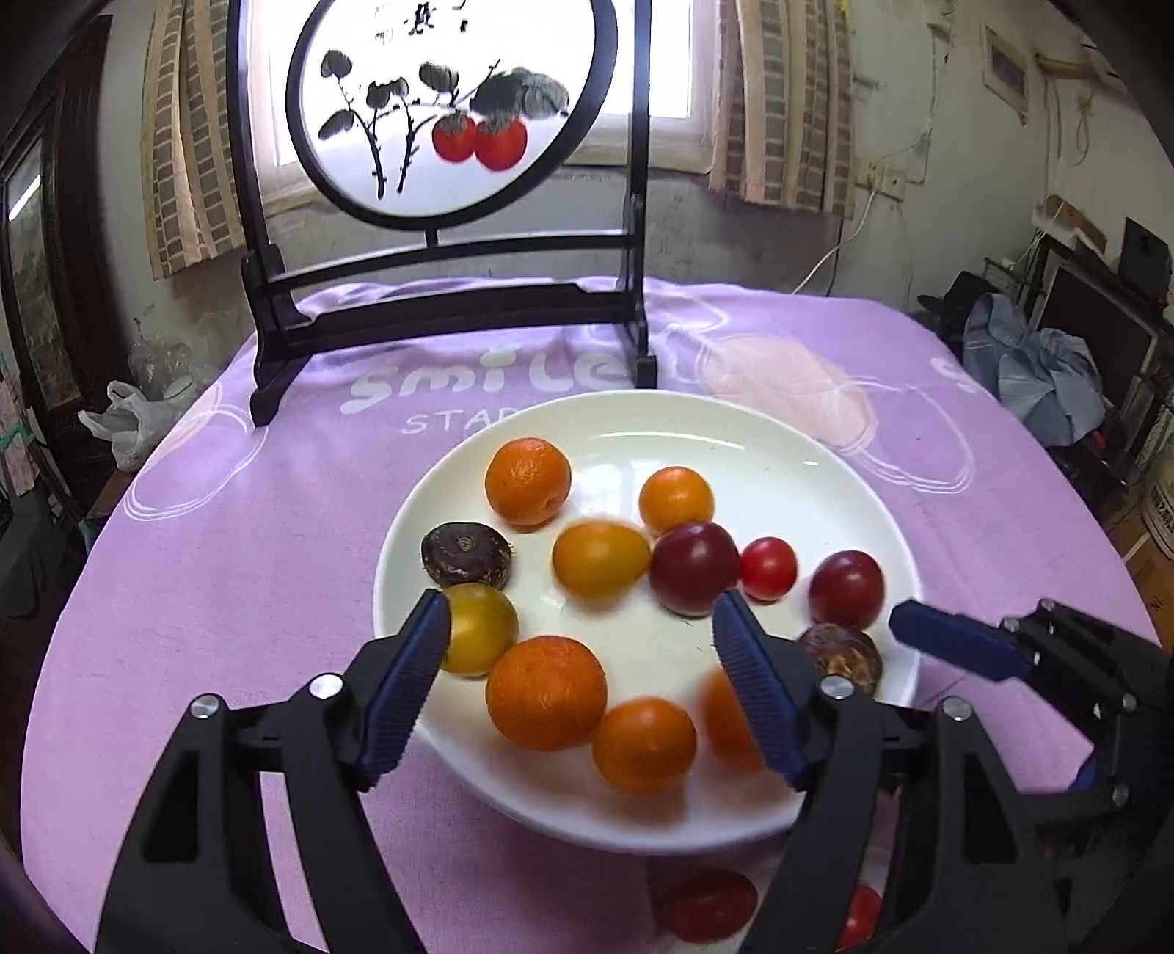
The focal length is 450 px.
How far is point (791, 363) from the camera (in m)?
0.366
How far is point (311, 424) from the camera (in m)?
0.312
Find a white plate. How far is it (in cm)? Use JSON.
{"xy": [844, 470], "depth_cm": 22.8}
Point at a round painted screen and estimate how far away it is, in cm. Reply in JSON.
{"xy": [441, 111], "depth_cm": 24.1}
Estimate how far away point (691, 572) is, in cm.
17.9
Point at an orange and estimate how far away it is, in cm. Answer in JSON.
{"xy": [723, 709], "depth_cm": 13.9}
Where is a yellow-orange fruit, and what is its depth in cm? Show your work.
Location: (600, 560)
Edges: (551, 561), (649, 561)
Size in pixels = 649 - 551 = 98 px
Actual size ≈ 4.1 cm
Distance from the camera = focal length * actual size / size in pixels = 450 * 4.1 / 98 = 18.8 cm
